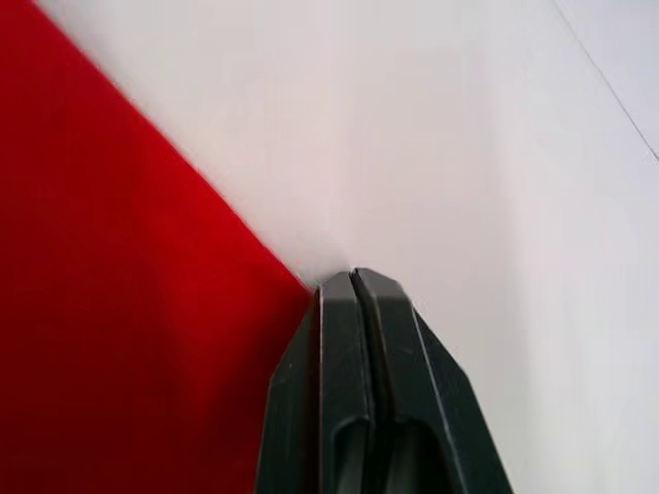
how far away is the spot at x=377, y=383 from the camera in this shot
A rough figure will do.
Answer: 61 millimetres
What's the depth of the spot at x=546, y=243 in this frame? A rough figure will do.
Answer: 123 millimetres
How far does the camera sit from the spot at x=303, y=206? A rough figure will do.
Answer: 98 millimetres
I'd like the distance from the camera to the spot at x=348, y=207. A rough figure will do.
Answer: 101 millimetres
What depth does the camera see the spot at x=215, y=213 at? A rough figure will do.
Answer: 91 millimetres
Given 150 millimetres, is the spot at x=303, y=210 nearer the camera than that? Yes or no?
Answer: Yes
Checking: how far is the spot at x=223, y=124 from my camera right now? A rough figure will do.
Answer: 89 millimetres
